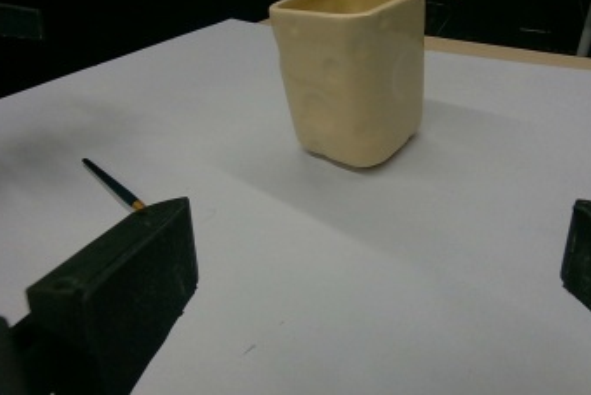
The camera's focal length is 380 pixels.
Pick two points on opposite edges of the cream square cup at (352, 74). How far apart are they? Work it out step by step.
Real size ≈ 9.9 cm
Opposite edges: (282, 74), (423, 74)
Size in the image = 423 - 282 = 141 px
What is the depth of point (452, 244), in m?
0.217
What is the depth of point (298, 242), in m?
0.231
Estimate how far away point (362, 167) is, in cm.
28.3
